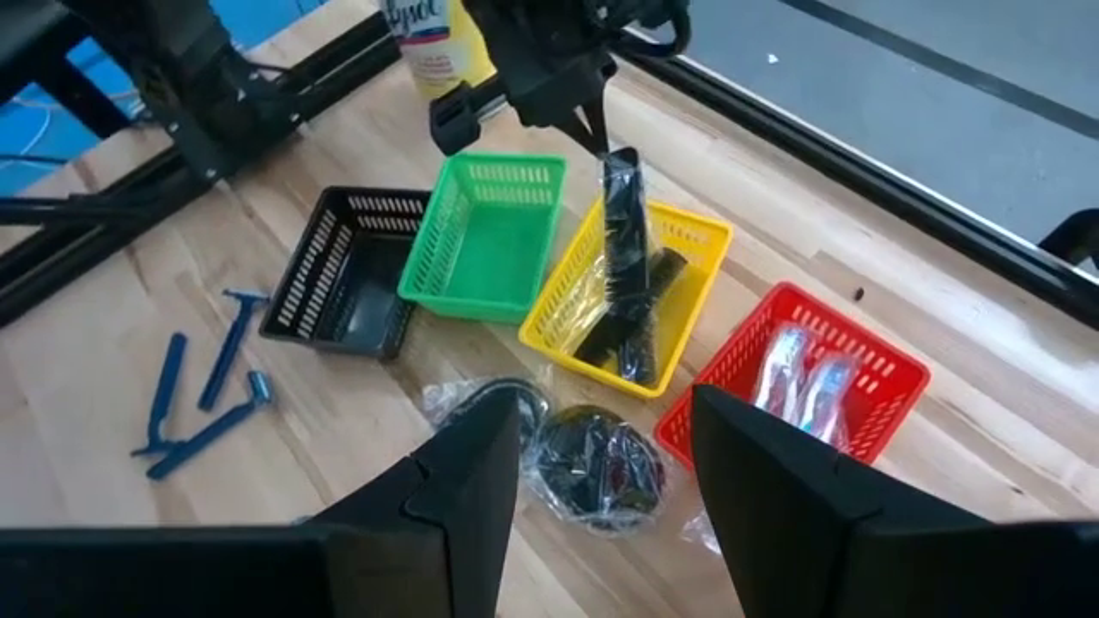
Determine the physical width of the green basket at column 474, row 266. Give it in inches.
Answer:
4.4 inches
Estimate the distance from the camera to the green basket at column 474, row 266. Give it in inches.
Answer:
20.2 inches
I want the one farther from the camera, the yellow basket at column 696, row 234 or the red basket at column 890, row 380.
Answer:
the yellow basket
